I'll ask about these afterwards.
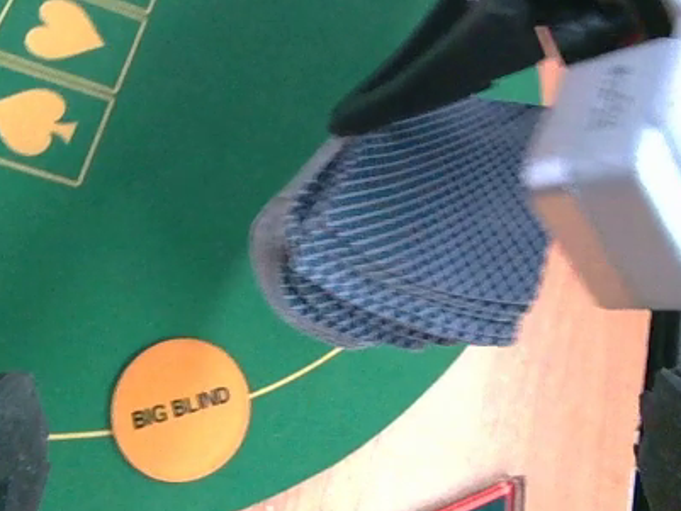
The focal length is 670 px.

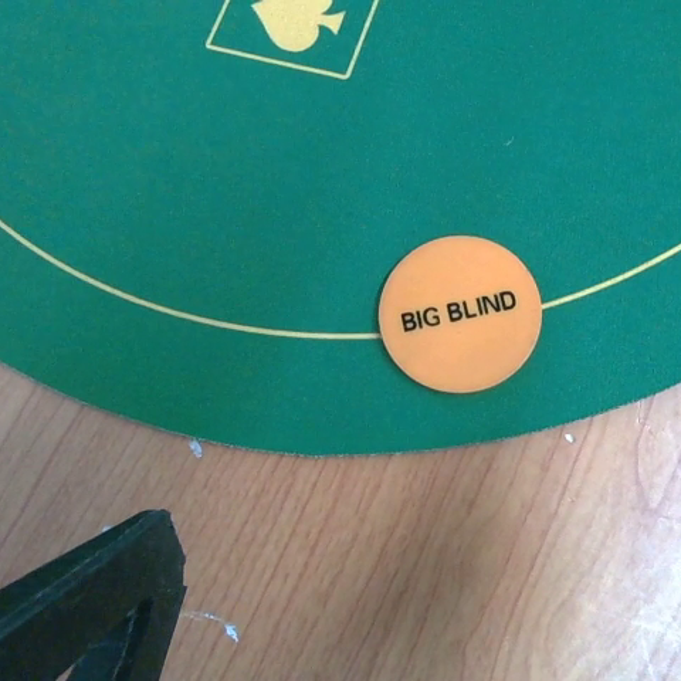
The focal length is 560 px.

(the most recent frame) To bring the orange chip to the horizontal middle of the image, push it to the left.
